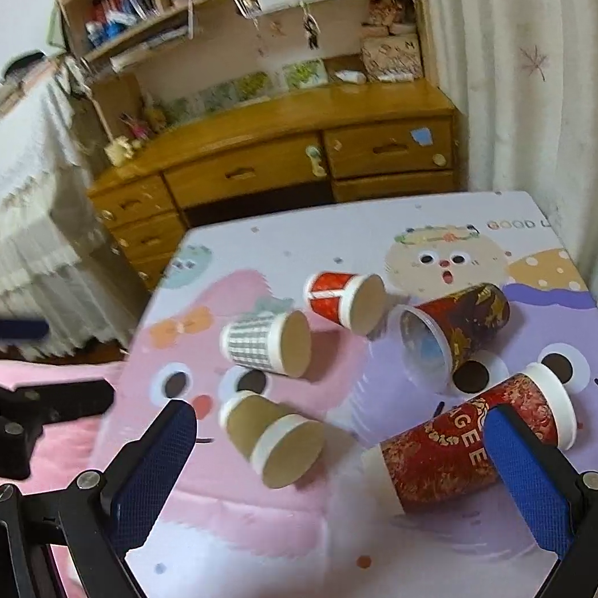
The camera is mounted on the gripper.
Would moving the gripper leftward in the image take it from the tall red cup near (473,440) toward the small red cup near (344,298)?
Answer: yes
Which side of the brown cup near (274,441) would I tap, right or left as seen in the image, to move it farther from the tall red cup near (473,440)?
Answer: right
